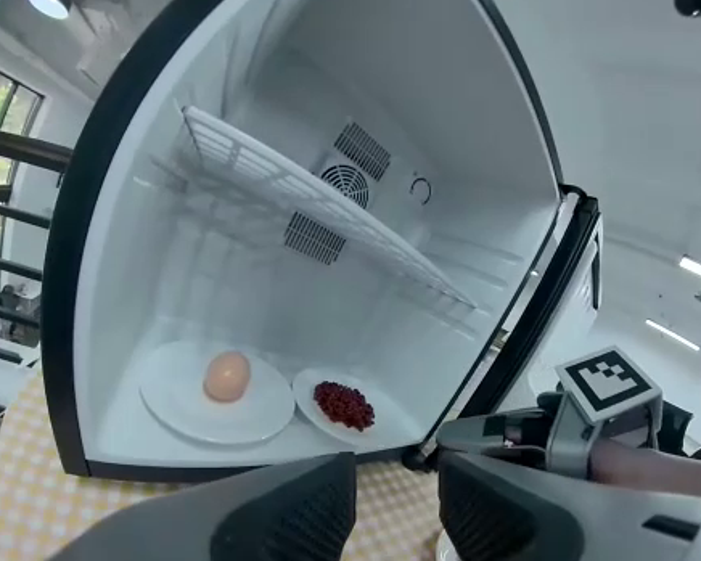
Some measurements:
Does the spot at column 422, row 200 appear closer to the camera than the spot at column 571, row 229 in this picture?
A. Yes
B. No
B
Does the spot at column 283, row 415 appear closer to the camera than the spot at column 579, row 460 in this picture?
A. Yes
B. No
B
Does the spot at column 513, row 145 appear closer to the camera than the spot at column 494, row 475 in this picture?
A. Yes
B. No
B
So how far away from us is the spot at column 515, row 222 in this picture?
A. 312mm
B. 168mm
A
